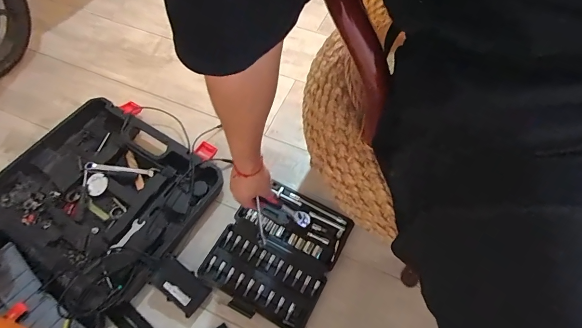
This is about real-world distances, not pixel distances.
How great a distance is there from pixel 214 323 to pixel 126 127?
474 mm

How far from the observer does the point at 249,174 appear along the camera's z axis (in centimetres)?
52.2

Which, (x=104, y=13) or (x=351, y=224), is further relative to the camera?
(x=104, y=13)

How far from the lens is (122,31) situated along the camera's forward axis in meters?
1.02

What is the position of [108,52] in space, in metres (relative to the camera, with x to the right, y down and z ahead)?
(-0.529, -0.324, 0.986)

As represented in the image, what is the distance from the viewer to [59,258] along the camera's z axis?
0.65m

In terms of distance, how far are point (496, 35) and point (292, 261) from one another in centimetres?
51.5

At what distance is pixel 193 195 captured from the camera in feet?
2.38

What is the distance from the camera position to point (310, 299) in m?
0.63

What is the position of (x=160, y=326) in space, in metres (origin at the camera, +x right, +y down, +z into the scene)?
(-0.237, 0.295, 0.617)

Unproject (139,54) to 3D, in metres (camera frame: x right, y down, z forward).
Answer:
(-0.441, -0.317, 0.988)

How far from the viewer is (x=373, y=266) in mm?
685

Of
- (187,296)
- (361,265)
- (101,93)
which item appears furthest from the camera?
(101,93)

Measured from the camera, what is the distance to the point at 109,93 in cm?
91.1

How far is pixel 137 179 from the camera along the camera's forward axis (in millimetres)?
748

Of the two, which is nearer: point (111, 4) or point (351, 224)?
point (351, 224)

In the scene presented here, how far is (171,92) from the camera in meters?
0.90

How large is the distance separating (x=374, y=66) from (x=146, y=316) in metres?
0.58

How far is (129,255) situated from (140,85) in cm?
48.9

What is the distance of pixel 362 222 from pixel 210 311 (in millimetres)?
346

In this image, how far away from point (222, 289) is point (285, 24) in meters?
0.51

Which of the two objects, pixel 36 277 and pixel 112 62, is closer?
pixel 36 277

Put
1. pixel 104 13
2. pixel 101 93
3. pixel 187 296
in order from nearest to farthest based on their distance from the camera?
1. pixel 187 296
2. pixel 101 93
3. pixel 104 13
